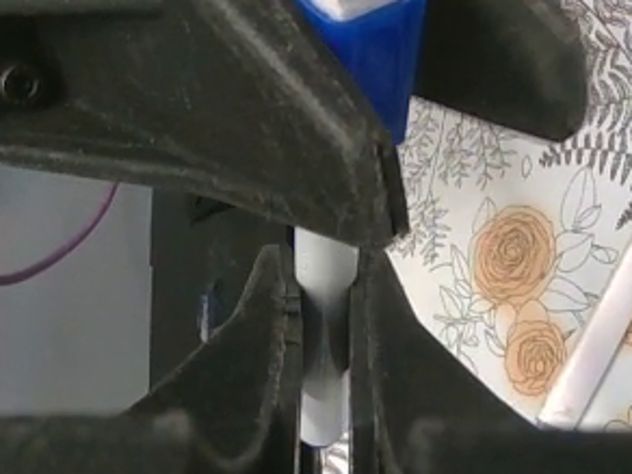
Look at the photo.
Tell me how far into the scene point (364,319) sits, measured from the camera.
10.8cm
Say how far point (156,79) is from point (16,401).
57.0cm
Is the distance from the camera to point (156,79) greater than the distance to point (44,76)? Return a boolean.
false
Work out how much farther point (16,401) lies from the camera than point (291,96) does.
54.1cm
